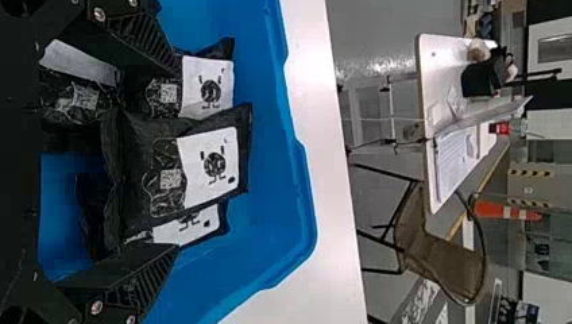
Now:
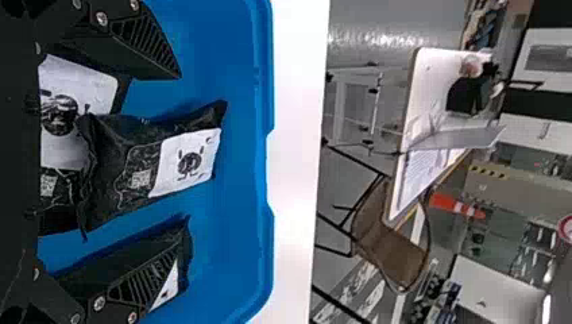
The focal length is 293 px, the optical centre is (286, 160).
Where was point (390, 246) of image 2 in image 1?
[442, 253]
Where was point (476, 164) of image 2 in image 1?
[515, 166]
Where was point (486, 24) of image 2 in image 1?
[483, 26]
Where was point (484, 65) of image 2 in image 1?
[491, 50]
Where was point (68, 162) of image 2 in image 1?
[110, 77]
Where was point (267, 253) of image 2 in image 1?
[306, 191]
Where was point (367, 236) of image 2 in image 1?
[414, 245]
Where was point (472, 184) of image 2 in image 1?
[516, 188]
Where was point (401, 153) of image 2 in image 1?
[427, 139]
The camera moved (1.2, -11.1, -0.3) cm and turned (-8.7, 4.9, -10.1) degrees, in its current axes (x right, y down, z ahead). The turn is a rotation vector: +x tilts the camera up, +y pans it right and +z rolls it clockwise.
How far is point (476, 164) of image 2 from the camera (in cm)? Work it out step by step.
Same point in image 1: (515, 166)
Lens distortion: small
Without the rotation = (515, 166) rotated by (8.7, -4.9, 10.1) degrees = (476, 158)
Disparity in y = 158 - 164 = -6 px, too small to triangulate
Estimated depth ≈ 721.9 cm
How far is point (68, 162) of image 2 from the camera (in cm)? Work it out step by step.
Same point in image 1: (110, 77)
Lens distortion: small
Without the rotation = (110, 77) rotated by (8.7, -4.9, 10.1) degrees = (84, -17)
Disparity in y = -17 - 162 = -179 px
Pixels from centre = -17 - 160 = -177 px
Depth = (focal length · move down - pixels from centre · move ahead) / disparity = (293 · (-11.1) - (-177) · (-0.3)) / (-179) = (-3252.3 - 53.1) / (-179) = -3305.4 / (-179) = 18.5 cm
